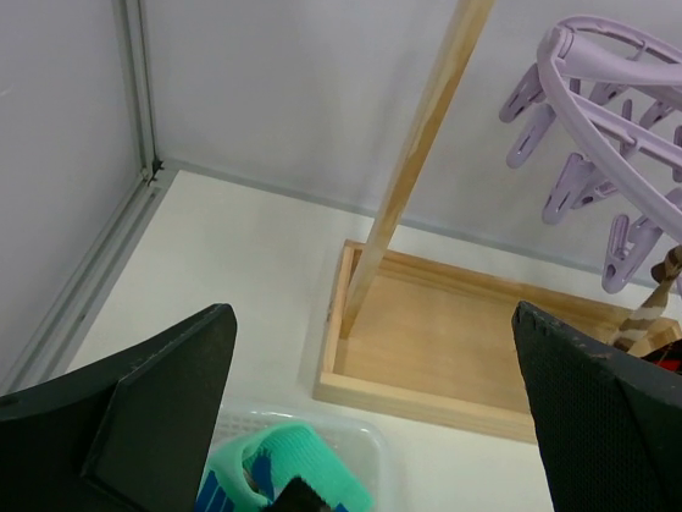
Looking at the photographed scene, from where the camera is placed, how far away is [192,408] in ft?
0.388

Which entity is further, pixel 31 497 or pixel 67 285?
pixel 67 285

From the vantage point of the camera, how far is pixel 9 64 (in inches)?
18.54

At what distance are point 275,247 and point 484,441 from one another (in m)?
0.412

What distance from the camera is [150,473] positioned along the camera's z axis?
98mm

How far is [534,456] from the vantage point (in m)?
0.611

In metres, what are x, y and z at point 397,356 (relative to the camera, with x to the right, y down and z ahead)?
(0.079, 0.140, 0.665)

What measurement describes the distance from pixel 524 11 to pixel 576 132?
0.345 metres

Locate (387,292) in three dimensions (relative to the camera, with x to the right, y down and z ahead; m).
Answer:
(0.072, 0.056, 0.732)

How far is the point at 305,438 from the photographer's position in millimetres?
476

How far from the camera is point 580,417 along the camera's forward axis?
9.8 centimetres

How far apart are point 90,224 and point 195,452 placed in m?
0.682

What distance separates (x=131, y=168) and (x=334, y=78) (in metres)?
0.368

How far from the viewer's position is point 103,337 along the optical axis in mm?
603

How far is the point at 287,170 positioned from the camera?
0.826 m

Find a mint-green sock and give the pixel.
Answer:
[300, 474]

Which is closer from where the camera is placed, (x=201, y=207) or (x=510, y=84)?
(x=510, y=84)

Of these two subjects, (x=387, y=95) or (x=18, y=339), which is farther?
(x=387, y=95)
